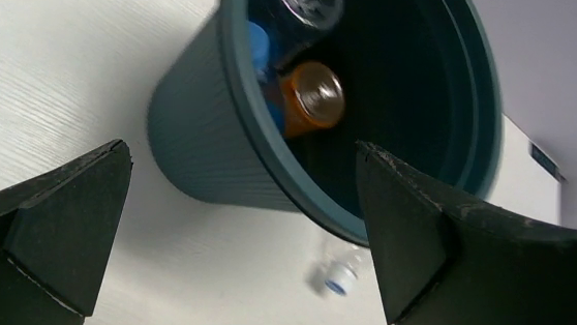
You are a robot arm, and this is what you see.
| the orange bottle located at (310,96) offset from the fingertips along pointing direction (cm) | 15.4 |
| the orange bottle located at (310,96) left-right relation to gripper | right |
